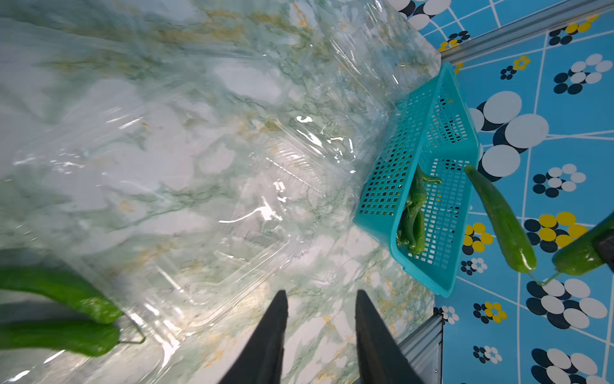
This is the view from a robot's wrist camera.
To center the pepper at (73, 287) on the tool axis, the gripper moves 179 mm left and 49 mm down.
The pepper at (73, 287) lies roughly 191 mm from the fingertips.
